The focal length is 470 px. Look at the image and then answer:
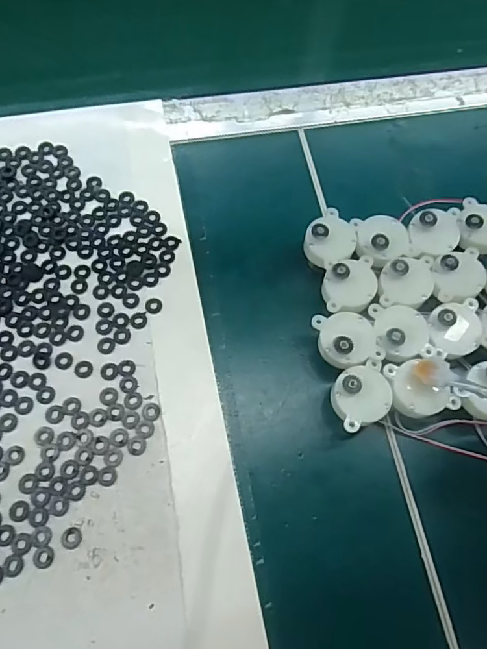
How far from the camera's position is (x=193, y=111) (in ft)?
1.172

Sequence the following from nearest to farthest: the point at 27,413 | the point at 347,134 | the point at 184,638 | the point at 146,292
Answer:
1. the point at 184,638
2. the point at 27,413
3. the point at 146,292
4. the point at 347,134

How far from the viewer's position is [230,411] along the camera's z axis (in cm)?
28.0

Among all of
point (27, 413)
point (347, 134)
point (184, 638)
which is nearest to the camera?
point (184, 638)

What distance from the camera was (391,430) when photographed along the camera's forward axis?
0.280 meters

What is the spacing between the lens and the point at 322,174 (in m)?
0.345

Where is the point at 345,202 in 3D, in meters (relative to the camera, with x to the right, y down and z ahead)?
(0.073, -0.088, 0.336)

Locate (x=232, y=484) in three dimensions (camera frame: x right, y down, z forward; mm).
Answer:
(-6, 91, 265)

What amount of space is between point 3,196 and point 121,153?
0.086 meters

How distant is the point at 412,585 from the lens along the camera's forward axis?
9.91 inches

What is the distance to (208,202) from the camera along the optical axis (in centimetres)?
33.2

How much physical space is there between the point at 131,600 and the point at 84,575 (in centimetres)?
2.8

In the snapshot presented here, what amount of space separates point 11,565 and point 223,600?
112mm

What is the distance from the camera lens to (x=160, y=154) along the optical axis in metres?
0.341

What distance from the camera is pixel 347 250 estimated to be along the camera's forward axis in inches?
11.63

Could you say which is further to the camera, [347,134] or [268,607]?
[347,134]

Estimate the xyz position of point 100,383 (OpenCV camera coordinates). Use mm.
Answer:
(-85, 35, 281)

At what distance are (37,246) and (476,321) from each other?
0.280m

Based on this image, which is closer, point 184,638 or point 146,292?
point 184,638

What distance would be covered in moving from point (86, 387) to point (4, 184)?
0.159m

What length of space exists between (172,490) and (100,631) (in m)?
0.074

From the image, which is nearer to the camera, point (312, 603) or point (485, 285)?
point (312, 603)

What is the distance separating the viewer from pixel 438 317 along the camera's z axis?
0.908ft
